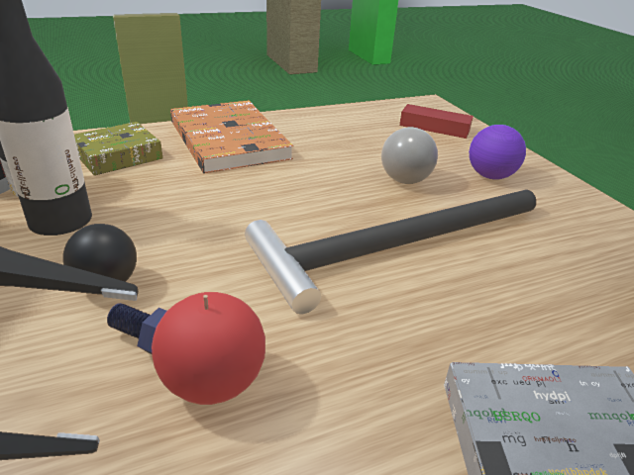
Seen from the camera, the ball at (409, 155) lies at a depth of 58 cm.
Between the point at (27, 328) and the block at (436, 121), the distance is 59 cm.
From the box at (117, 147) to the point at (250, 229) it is 23 cm.
